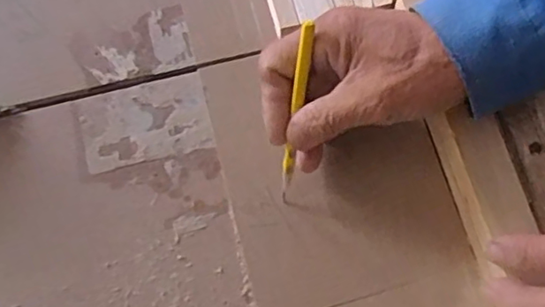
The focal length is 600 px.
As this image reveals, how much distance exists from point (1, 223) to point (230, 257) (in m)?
0.143

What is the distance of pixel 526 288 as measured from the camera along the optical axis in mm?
320

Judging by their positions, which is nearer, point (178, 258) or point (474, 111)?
point (474, 111)

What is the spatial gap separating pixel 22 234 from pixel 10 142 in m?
0.060

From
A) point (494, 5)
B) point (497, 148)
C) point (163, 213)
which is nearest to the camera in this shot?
point (494, 5)

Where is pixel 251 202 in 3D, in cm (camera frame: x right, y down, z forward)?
(-1.3, 3.1, 39.5)

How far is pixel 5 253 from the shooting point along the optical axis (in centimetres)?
39.0

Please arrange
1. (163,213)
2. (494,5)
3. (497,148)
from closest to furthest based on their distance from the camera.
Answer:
(494,5) < (497,148) < (163,213)

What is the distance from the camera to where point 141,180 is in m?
0.402

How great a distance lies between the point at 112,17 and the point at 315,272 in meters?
0.226

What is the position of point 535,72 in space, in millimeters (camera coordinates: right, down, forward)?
(148, -46, 322)

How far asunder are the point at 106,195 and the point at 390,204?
0.183m

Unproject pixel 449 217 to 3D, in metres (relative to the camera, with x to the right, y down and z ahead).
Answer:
(0.116, 0.042, 0.385)

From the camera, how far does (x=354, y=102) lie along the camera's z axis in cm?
32.3

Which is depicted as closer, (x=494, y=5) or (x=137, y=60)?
(x=494, y=5)

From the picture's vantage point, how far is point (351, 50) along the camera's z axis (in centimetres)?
32.4

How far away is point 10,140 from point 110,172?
6.8 cm

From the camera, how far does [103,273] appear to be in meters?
0.385

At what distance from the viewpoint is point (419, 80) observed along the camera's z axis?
1.027 feet

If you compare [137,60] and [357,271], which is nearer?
[357,271]

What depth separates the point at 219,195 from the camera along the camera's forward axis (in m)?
0.398

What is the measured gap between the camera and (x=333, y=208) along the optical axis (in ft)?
1.276

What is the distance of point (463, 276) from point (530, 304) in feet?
0.218
